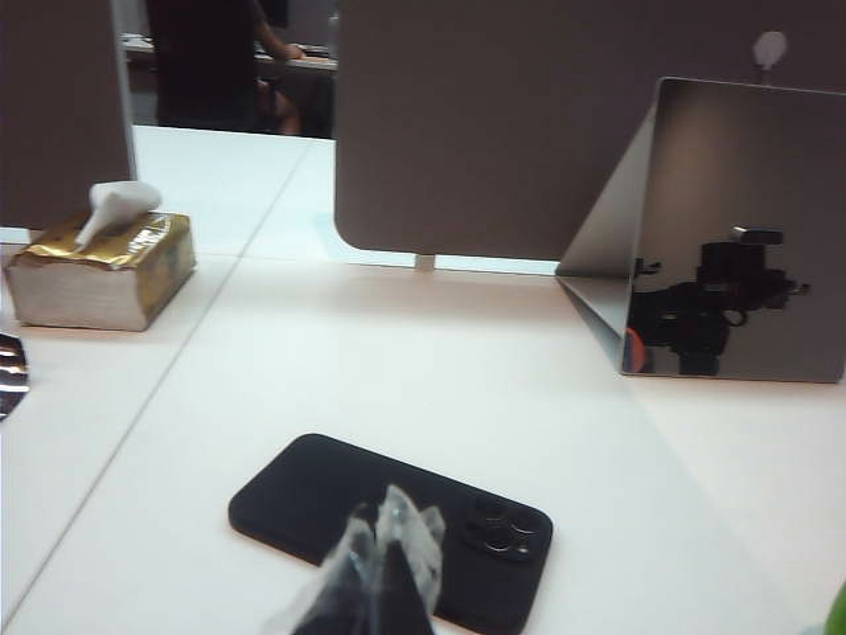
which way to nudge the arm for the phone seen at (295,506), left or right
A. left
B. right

A. left

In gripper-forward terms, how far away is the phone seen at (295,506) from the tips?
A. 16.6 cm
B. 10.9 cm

A. 16.6 cm

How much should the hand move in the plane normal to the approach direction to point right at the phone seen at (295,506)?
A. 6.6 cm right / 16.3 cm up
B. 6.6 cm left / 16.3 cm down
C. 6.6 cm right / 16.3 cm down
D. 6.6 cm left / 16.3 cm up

B. 6.6 cm left / 16.3 cm down

